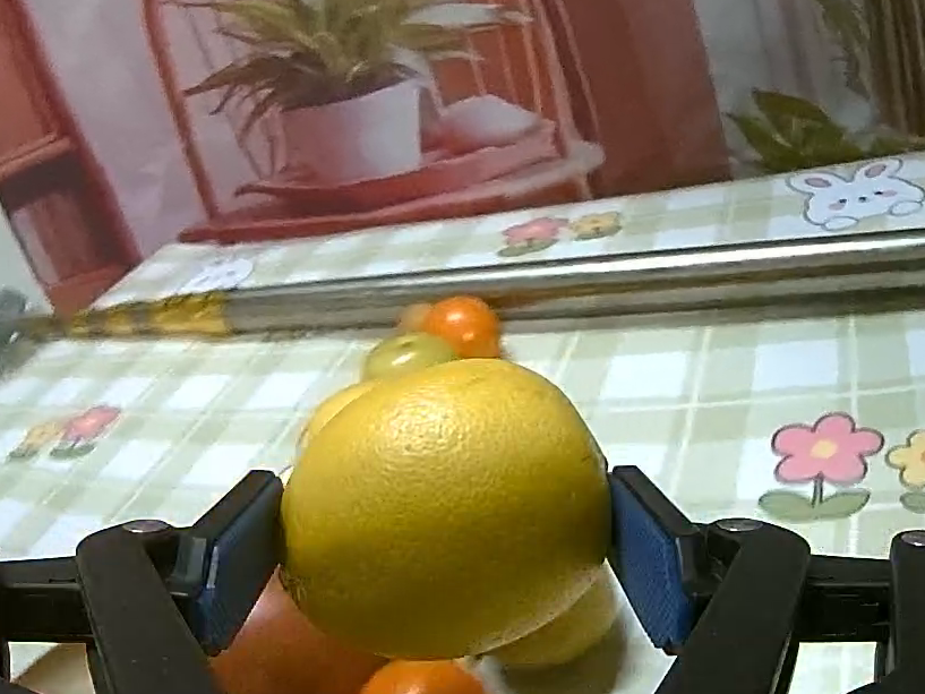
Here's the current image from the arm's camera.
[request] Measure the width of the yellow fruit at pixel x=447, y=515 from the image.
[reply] Looks like 5.0 cm.
